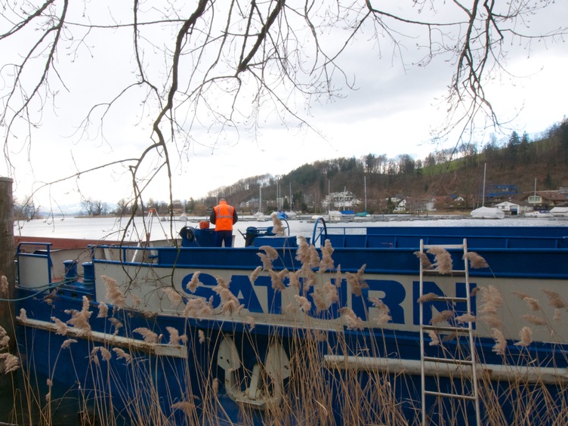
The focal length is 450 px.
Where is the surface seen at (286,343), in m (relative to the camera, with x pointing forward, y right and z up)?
(5.05, 0.01, -1.46)

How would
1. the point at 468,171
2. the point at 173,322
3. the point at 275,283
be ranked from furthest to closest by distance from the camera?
the point at 173,322, the point at 468,171, the point at 275,283

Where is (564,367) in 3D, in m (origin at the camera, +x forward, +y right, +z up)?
(3.82, 2.16, -1.22)

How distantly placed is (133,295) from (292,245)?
9.06 ft

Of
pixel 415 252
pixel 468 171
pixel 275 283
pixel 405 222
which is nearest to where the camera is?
pixel 275 283

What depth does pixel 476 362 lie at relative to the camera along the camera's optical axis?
2996 millimetres

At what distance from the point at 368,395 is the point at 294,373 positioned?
55cm

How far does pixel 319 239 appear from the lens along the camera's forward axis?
6.37 m

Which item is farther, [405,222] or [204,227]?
[405,222]

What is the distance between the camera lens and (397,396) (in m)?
4.37

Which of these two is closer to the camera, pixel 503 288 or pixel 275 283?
pixel 275 283

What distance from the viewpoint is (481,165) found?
501 cm

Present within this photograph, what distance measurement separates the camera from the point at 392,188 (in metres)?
26.9

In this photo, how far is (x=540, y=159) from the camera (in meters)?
37.0

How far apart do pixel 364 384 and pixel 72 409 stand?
16.5 ft

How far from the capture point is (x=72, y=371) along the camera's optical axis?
7247 millimetres

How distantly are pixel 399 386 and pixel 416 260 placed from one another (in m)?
1.16

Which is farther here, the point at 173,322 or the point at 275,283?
the point at 173,322

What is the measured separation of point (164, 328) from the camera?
18.0ft

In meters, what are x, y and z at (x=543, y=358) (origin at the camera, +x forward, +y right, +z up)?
(3.85, 2.02, -1.16)

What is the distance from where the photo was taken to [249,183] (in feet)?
62.4

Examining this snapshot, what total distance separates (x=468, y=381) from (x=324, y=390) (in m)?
1.56

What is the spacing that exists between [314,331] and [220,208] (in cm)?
416
